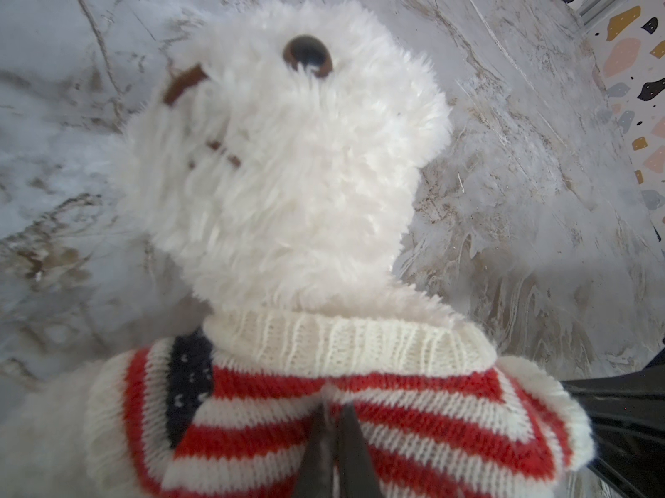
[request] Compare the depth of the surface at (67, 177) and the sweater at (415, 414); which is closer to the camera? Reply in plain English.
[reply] Checking the surface at (67, 177) against the sweater at (415, 414), the one with less depth is the sweater at (415, 414).
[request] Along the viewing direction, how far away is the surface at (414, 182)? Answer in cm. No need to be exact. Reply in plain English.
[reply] The distance from the camera to the surface at (414, 182) is 11 centimetres.
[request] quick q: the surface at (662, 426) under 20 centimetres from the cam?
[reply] Yes
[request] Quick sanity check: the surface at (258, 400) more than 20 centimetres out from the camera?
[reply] No
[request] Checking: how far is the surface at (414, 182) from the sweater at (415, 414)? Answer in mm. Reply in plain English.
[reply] In the real scene, the surface at (414, 182) and the sweater at (415, 414) are separated by 75 millimetres, point to point.
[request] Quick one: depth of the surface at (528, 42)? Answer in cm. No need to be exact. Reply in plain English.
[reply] The range from the camera to the surface at (528, 42) is 42 centimetres.
